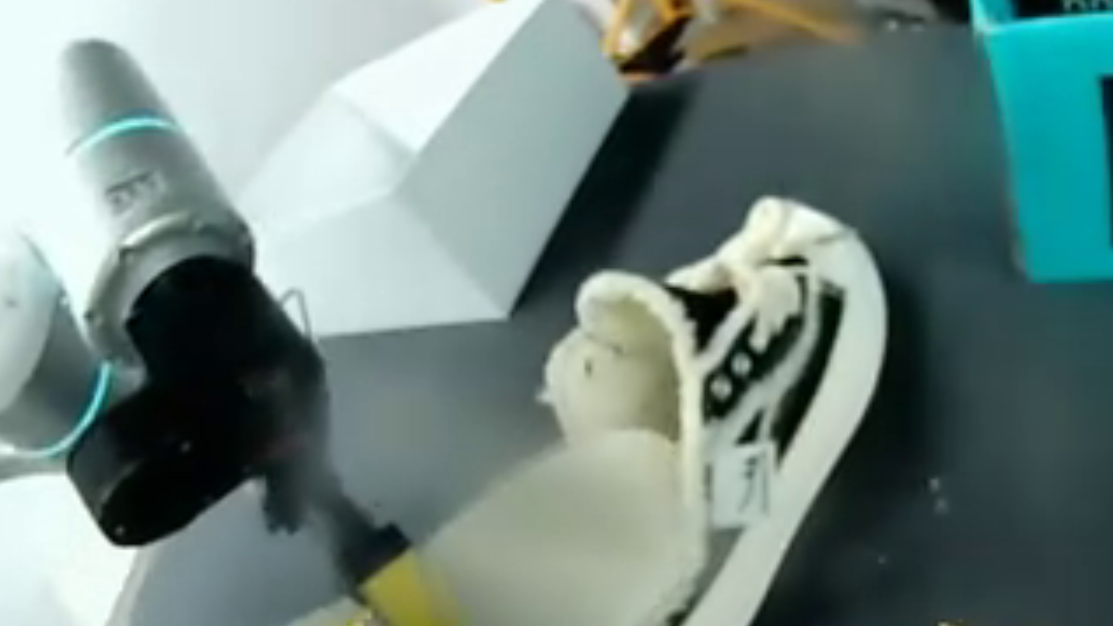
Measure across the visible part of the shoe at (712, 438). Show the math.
Real size ≈ 13.7 cm
Opposite edges: (555, 354), (814, 492)
Size in pixels = sqrt((814 - 555)^2 + (492 - 354)^2) = 293 px
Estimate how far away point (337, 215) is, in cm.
50.7
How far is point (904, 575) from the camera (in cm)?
30.4
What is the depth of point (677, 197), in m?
0.550
